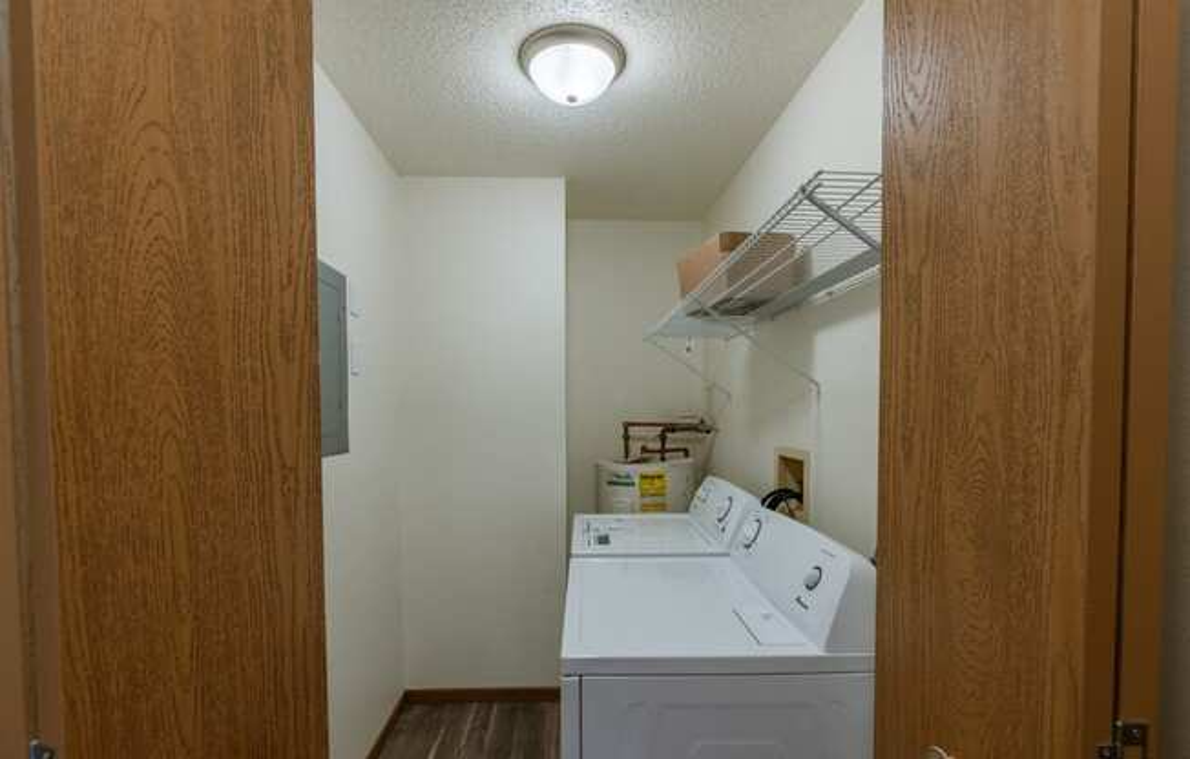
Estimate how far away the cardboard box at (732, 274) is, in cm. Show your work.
Edges: (678, 273), (802, 273)
True size: about 41.1 cm
Size in pixels = 802 - 678 = 124 px
Focal length: about 530 px
Depth = focal length * true size / size in pixels = 530 * 41.1 / 124 = 175.7 cm
